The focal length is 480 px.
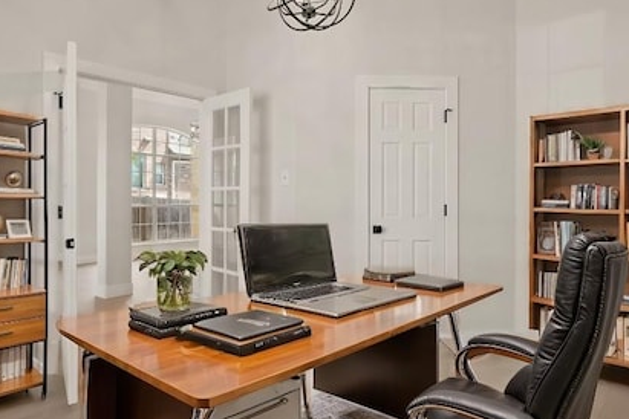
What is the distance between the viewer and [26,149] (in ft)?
10.00

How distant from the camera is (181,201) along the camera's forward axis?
8577mm

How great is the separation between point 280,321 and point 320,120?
287cm

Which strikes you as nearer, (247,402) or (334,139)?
(247,402)

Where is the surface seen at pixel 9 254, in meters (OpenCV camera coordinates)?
(-2.02, 0.30, 3.07)

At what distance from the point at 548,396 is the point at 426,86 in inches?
127

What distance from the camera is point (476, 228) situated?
4156 millimetres

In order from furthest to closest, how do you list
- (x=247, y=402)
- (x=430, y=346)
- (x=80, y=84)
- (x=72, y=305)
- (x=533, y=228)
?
(x=80, y=84) > (x=533, y=228) > (x=72, y=305) > (x=430, y=346) > (x=247, y=402)

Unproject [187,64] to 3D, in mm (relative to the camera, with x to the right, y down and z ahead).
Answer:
(-1179, -1338, 4322)

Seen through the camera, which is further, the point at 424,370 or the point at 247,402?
the point at 424,370

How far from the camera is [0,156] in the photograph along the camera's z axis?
9.73 feet

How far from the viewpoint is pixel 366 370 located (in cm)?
270

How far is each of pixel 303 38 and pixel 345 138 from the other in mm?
979

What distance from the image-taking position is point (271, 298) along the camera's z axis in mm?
2067

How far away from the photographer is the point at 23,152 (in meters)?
2.89

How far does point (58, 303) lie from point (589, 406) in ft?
10.4

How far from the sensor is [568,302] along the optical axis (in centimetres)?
129

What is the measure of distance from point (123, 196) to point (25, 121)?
3.47 metres

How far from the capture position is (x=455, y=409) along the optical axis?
1372 mm

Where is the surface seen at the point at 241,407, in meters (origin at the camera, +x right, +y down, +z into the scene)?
(-0.22, 0.59, 1.44)

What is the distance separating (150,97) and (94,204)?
199 centimetres

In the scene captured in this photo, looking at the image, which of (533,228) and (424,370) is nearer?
(424,370)

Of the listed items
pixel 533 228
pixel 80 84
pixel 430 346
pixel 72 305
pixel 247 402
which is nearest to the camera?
pixel 247 402
